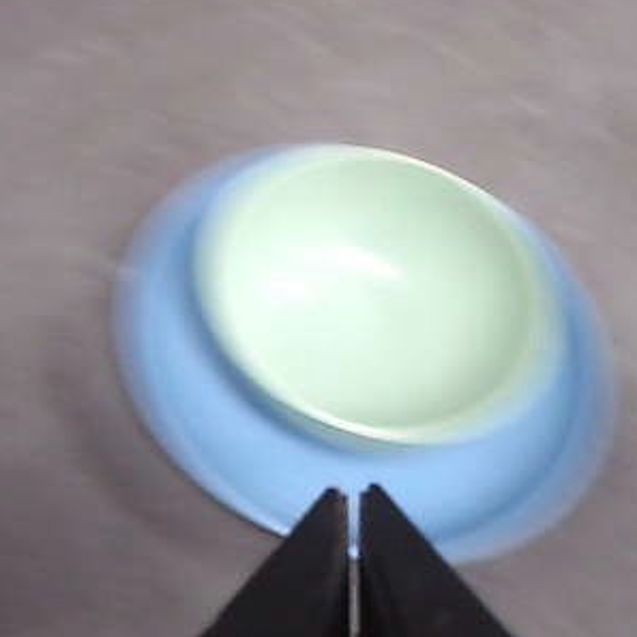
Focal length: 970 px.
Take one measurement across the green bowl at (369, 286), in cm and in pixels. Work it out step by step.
Real size: about 14.8 cm
Opposite edges: (202, 229), (545, 358)
Apparent size = sqrt((545 - 202)^2 + (358 - 229)^2) = 366 px
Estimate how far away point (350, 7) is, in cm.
56.6
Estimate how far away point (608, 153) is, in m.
0.529
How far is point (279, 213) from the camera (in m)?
0.419
